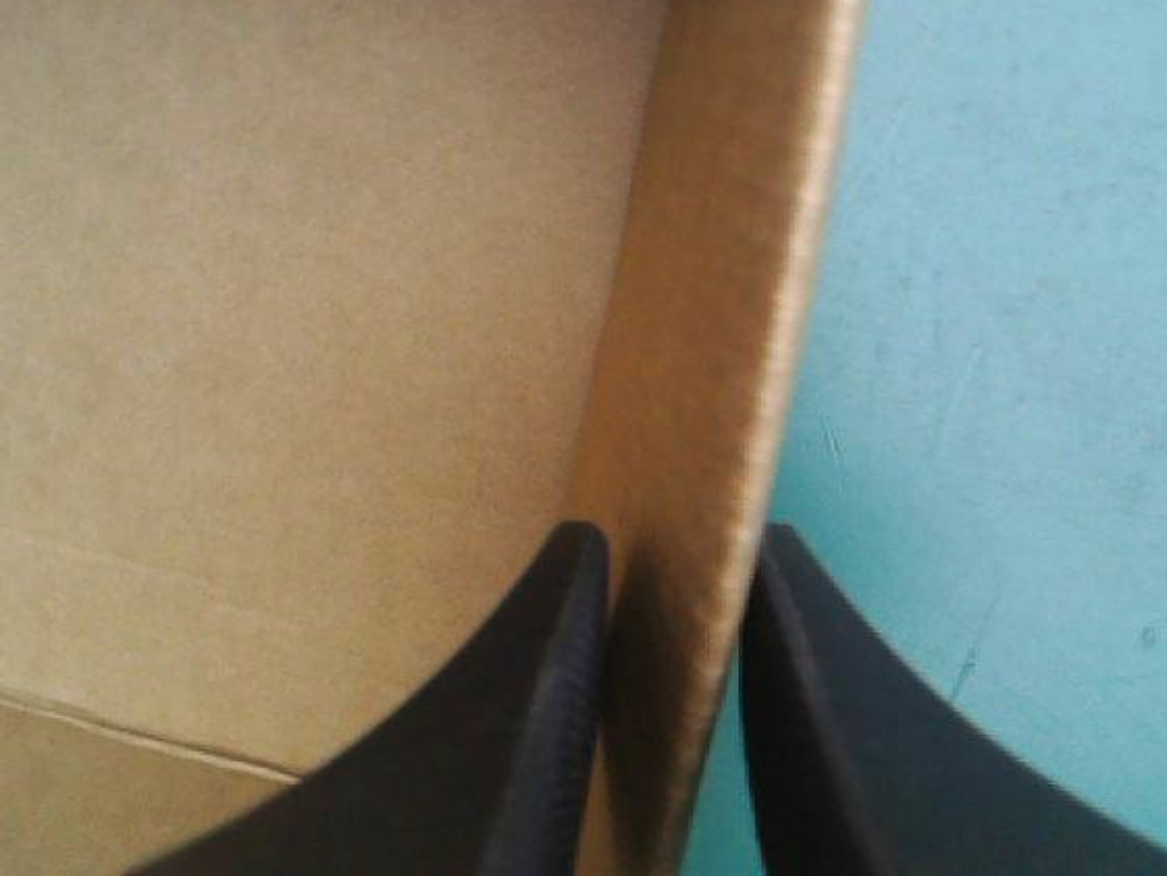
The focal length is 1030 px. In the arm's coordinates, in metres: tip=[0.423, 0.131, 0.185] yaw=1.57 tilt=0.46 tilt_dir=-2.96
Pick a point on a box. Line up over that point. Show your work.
Box: at (412, 188)
Going straight down, the gripper lands at: (674, 598)
Offset right in the picture ≈ -0.059 m
Offset up in the picture ≈ 0.067 m
Picture right, in the arm's axes = (cos(yaw), sin(yaw)) = (cos(1.57), sin(1.57)) = (0.001, 1.000)
Picture up, in the arm's axes = (-sin(yaw), cos(yaw)) = (-1.000, 0.001)
Move = offset right × picture right + offset up × picture up = -0.059 × (0.001, 1.000) + 0.067 × (-1.000, 0.001) = (-0.067, -0.059) m
New position = tip + move = (0.423, 0.131) + (-0.067, -0.059) = (0.356, 0.072) m
Distance to move = √((-0.067)² + (-0.059)²) = 0.089 m
Lined up before moving (within 0.02 m)? 0.089 ≥ 0.02, so no
